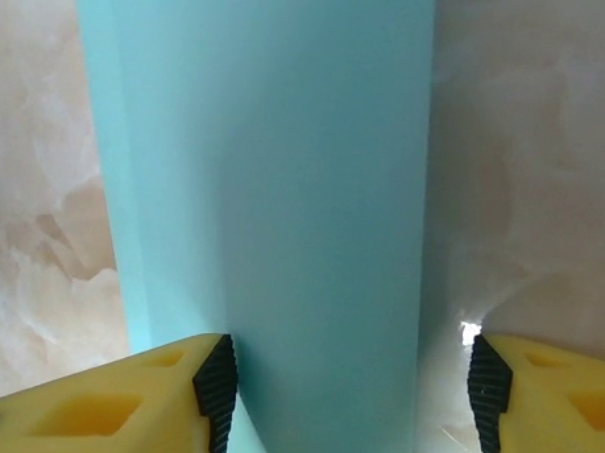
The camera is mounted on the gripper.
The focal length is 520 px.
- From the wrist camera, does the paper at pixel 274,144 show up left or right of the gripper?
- left
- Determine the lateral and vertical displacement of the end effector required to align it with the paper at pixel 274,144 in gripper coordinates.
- 16 millimetres left, 31 millimetres up
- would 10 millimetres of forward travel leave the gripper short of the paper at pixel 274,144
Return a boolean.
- true
